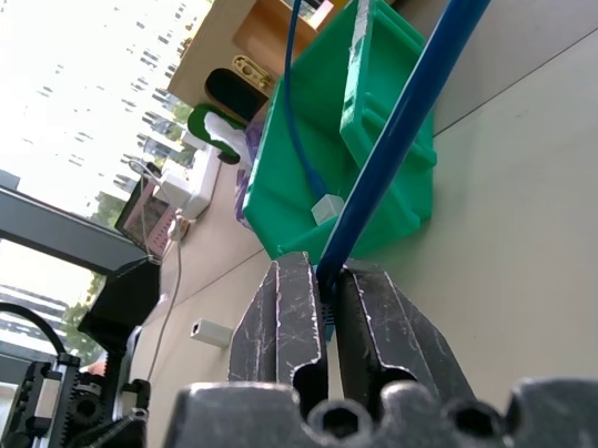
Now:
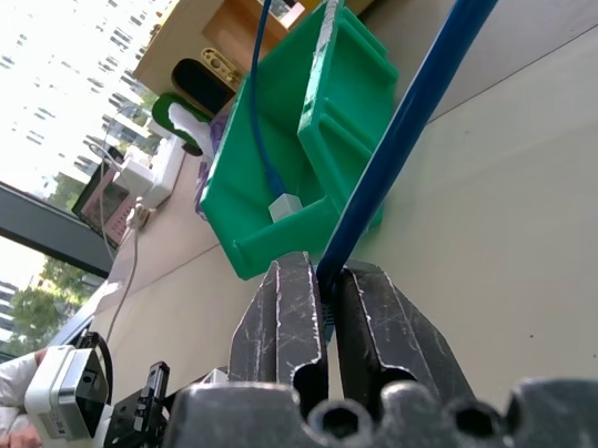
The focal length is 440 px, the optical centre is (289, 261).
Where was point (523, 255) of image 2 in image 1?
[596, 240]
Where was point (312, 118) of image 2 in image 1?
[354, 114]
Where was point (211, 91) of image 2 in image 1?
[244, 98]
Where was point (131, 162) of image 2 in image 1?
[169, 175]
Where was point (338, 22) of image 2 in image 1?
[373, 14]
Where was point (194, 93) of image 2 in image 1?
[227, 102]
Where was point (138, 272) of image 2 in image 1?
[182, 282]
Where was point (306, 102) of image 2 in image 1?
[346, 99]
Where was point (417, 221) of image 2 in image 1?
[472, 212]
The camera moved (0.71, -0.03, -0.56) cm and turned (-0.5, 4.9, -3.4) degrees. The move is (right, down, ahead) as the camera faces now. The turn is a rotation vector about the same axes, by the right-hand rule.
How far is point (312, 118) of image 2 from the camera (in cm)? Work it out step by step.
Same point in image 1: (354, 114)
Lens distortion: small
Corrected for the turn = (354, 114) rotated by (0.5, -4.9, 3.4) degrees = (325, 114)
Shift in x = 325 - 312 = 13 px
Pixels from centre = 325 - 289 = 36 px
Depth = (focal length · move right - pixels from centre · move ahead) / shift = (440 · 0.71 - 36 · (-0.56)) / 13 = (312.4 - (-20.16)) / 13 = 332.56 / 13 = 25.6 cm
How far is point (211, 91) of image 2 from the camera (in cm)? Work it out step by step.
Same point in image 1: (244, 98)
Lens distortion: small
Corrected for the turn = (244, 98) rotated by (0.5, -4.9, 3.4) degrees = (215, 88)
Shift in x = 215 - 211 = 4 px, too small to triangulate
Depth ≈ 50.6 cm
